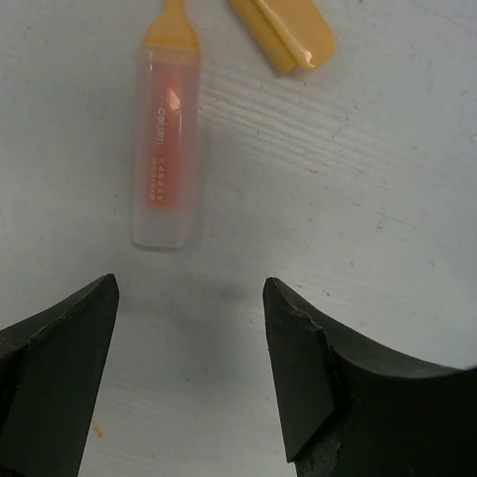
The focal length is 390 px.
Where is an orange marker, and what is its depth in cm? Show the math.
Position in the image: (171, 57)
Edges: (139, 122), (196, 125)
Size in the image = √((196 - 139)² + (125 - 122)²) = 57 px
Physical size ≈ 2.3 cm
Distance from the camera = focal length × physical size / size in the image = 390 × 2.3 / 57 = 15.7 cm
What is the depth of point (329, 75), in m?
0.16
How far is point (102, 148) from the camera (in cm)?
16.5
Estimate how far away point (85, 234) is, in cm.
17.4
